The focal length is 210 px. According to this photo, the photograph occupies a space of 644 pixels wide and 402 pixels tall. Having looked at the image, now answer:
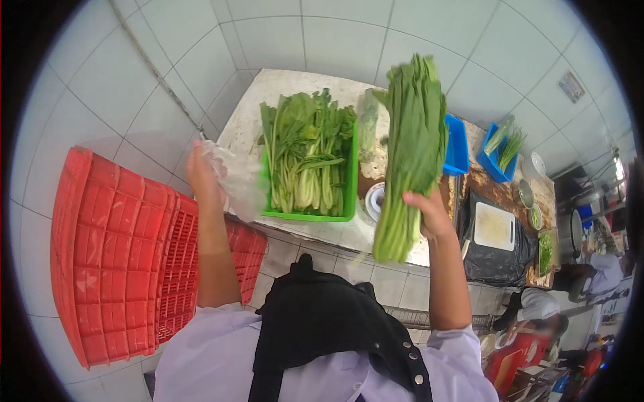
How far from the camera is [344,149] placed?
732 millimetres

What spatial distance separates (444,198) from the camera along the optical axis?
0.785 m

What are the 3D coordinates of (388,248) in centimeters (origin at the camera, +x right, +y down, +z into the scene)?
(11.6, 7.4, 37.0)

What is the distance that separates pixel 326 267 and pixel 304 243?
0.268 m

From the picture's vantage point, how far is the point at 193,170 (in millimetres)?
335

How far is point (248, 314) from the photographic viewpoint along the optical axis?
27.3 centimetres

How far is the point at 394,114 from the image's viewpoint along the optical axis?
0.305 metres

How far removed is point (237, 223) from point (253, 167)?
0.339 meters

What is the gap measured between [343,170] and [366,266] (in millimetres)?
1037

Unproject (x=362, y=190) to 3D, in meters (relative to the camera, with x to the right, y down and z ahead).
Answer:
(0.137, -0.073, 0.792)

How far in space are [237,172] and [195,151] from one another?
0.490 m

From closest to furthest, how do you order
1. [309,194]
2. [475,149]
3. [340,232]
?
[309,194] < [340,232] < [475,149]

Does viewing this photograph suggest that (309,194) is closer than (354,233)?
Yes

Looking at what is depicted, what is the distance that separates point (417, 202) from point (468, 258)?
0.637 m

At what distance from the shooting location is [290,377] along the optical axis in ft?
0.525

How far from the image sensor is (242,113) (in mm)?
849

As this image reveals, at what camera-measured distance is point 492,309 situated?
1348mm

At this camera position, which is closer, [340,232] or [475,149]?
[340,232]

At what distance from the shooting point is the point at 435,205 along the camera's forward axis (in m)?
0.331

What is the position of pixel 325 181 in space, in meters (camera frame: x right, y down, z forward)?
(-0.003, -0.091, 0.685)

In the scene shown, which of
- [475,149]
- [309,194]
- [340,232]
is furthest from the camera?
[475,149]

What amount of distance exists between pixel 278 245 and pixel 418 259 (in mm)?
1177
